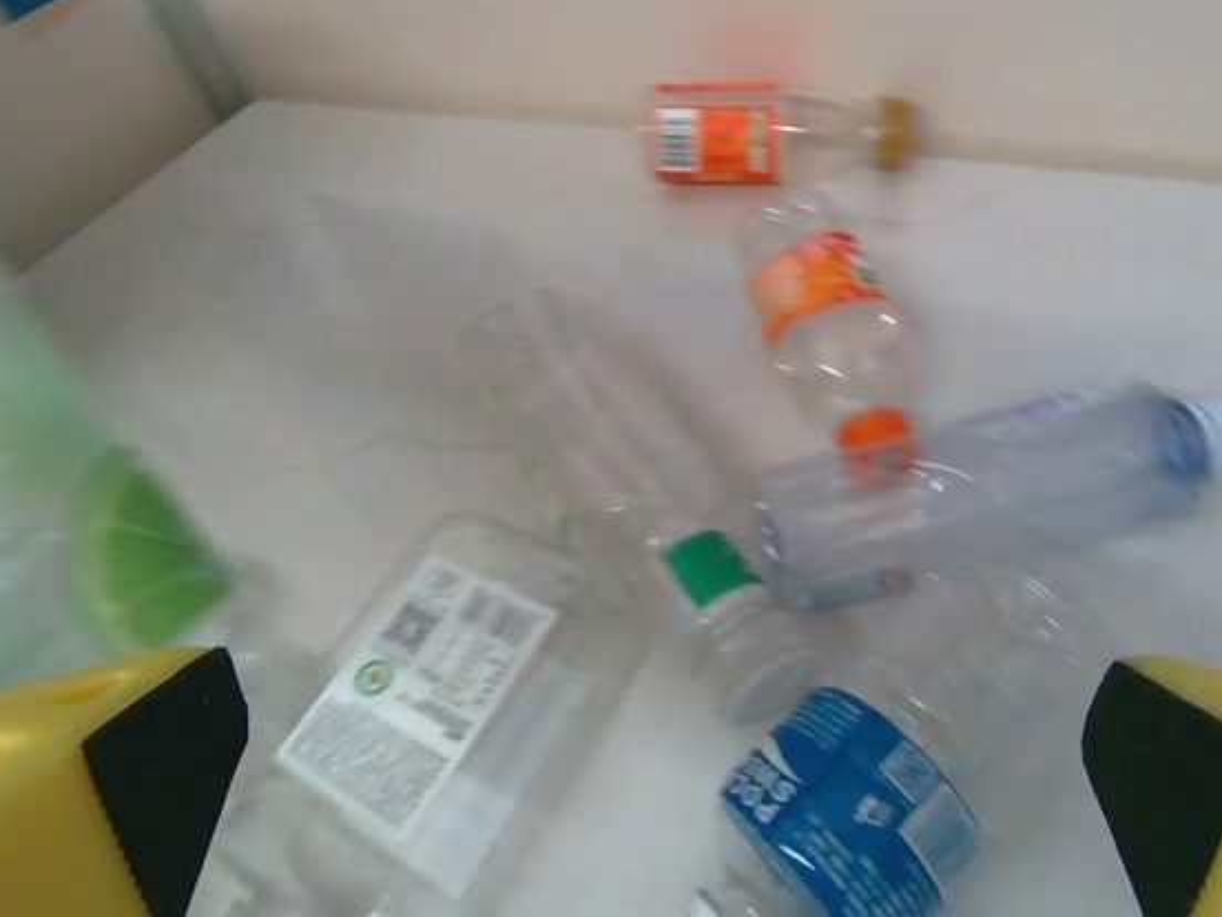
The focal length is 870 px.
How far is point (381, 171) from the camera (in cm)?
64.6
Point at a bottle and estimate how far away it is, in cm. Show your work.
Pixel: (711, 131)
Edge pixels: (643, 132), (913, 132)
Span in pixels = 913 − 643 = 270 px
Real span ≈ 15.4 cm
Depth = focal length × real span ÷ span in pixels = 870 × 15.4 ÷ 270 = 49.6 cm
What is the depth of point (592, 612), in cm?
30.0
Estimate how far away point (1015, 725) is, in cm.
24.5
